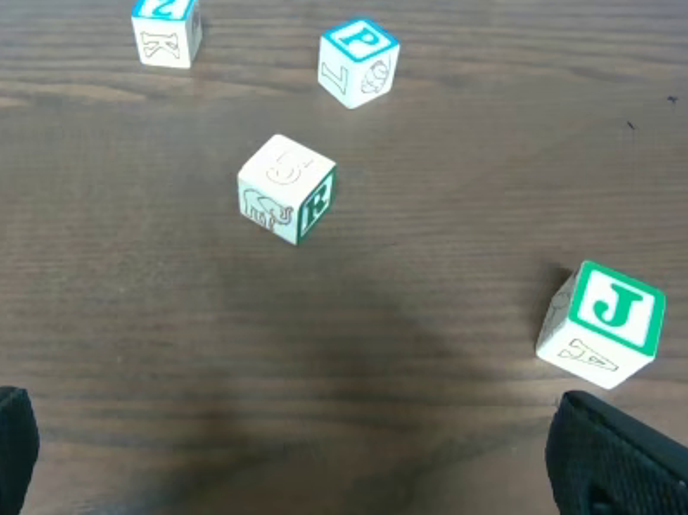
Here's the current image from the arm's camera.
**Question:** Before grasping the block near (x=604, y=320), does the gripper need to go left? (yes/no)
**Answer:** no

**Question:** How far does the hand need to go straight ahead to be even with the block near (x=604, y=320), in millimeters?
**Answer:** The approach-axis offset between the TCP and the block near (x=604, y=320) is 88 millimetres.

